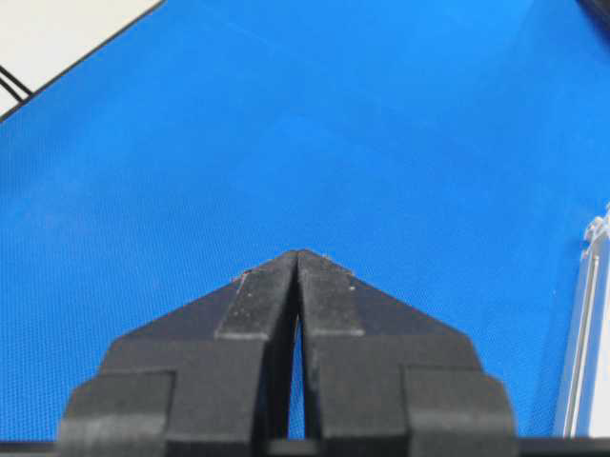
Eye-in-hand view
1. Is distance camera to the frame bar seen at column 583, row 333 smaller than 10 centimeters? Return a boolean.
false
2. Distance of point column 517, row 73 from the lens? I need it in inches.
I'd say 16.5 inches.
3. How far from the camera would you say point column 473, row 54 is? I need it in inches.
Roughly 16.6 inches from the viewpoint.
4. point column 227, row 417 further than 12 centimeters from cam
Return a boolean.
false
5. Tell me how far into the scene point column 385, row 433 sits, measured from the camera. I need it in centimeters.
Close to 7.7 centimeters.
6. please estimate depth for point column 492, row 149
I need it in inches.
Its depth is about 14.2 inches.
